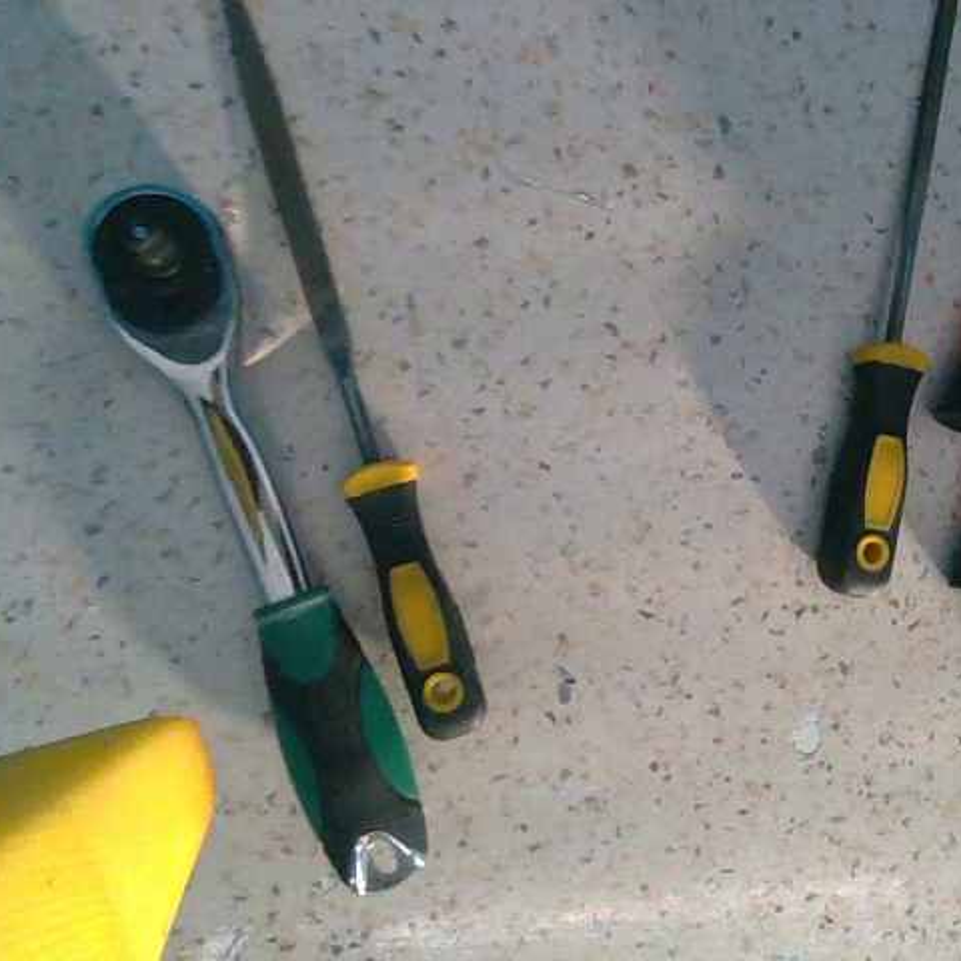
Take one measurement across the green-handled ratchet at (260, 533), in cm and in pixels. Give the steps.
Real span ~ 15.0 cm
Edges: (135, 188), (388, 885)
Span in pixels = sqrt((388 - 135)**2 + (885 - 188)**2) = 741 px
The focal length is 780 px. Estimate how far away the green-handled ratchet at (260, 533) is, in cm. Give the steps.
Depth = focal length * real span / span in pixels = 780 * 15.0 / 741 = 15.8 cm
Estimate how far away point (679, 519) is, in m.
0.19
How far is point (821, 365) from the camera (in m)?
0.19
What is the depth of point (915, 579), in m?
0.20
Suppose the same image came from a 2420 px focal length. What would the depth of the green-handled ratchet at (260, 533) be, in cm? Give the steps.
Depth = focal length * real span / span in pixels = 2420 * 15.0 / 741 = 49.0 cm
